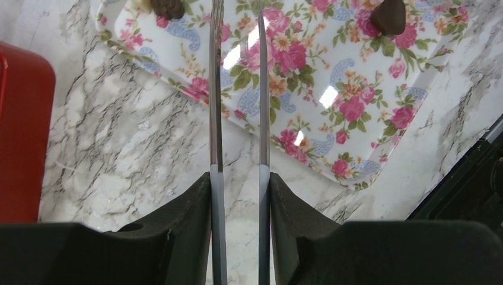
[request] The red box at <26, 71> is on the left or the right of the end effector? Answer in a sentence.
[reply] To grasp the red box at <26, 71>, the jaws have to slide left.
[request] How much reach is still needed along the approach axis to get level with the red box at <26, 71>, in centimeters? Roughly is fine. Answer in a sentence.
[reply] The forward offset of the red box at <26, 71> from the gripper's fingertips along the gripper's axis is 8 cm.
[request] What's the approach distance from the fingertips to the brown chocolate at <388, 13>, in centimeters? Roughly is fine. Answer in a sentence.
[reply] The along-axis distance from the fingertips to the brown chocolate at <388, 13> works out to 16 cm.
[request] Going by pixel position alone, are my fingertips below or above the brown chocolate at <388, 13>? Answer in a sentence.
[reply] In the picture, the fingertips are below the brown chocolate at <388, 13>.
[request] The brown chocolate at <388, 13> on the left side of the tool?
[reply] No
